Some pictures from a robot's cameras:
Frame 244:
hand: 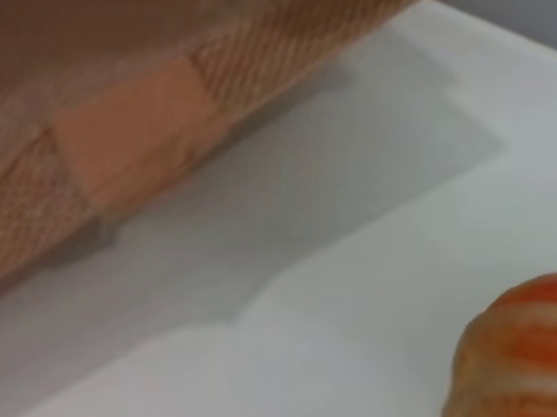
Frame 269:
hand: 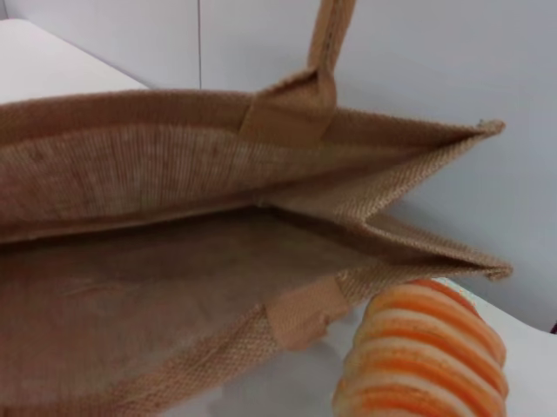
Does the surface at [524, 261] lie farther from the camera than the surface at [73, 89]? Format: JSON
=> {"value": false}
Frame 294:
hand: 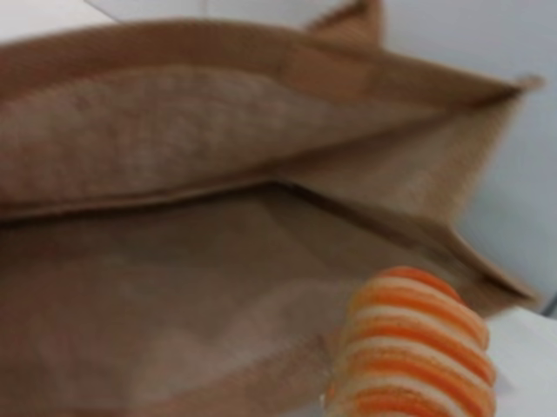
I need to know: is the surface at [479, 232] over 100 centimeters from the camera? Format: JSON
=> {"value": false}
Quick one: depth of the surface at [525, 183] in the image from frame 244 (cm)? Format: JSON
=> {"value_cm": 28.8}
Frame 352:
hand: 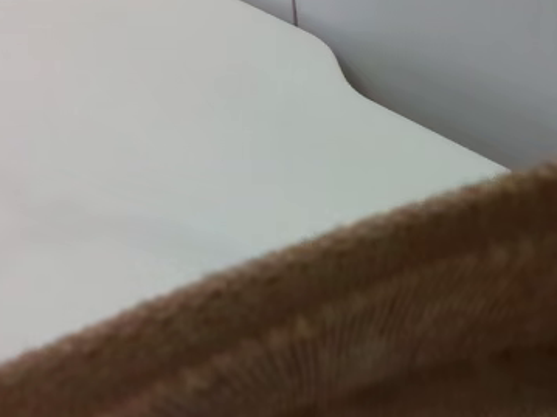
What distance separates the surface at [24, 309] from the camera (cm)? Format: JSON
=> {"value_cm": 38.3}
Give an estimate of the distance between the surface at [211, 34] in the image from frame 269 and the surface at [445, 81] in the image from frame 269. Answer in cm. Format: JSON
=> {"value_cm": 23.9}
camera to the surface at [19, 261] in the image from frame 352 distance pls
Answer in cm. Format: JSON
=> {"value_cm": 40.4}
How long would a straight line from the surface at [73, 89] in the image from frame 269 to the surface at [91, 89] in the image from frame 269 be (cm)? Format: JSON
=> {"value_cm": 1.9}
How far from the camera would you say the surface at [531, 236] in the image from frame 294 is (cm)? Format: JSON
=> {"value_cm": 39.6}
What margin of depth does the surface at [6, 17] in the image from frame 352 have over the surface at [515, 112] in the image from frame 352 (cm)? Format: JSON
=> {"value_cm": 12.5}
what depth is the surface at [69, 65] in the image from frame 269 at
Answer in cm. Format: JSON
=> {"value_cm": 64.7}
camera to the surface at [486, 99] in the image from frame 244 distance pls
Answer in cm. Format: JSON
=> {"value_cm": 31.5}
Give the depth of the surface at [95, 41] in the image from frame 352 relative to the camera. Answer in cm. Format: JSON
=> {"value_cm": 53.2}
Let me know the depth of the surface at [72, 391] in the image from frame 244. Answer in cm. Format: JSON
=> {"value_cm": 23.9}
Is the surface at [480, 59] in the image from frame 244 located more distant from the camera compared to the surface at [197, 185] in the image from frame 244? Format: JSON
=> {"value": true}
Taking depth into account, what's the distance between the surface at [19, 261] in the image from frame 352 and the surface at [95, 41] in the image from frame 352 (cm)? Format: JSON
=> {"value_cm": 17.2}
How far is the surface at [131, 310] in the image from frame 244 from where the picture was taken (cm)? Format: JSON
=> {"value_cm": 25.5}
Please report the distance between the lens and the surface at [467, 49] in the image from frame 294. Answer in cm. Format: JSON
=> {"value_cm": 36.6}
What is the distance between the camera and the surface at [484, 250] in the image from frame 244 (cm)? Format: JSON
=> {"value_cm": 26.9}
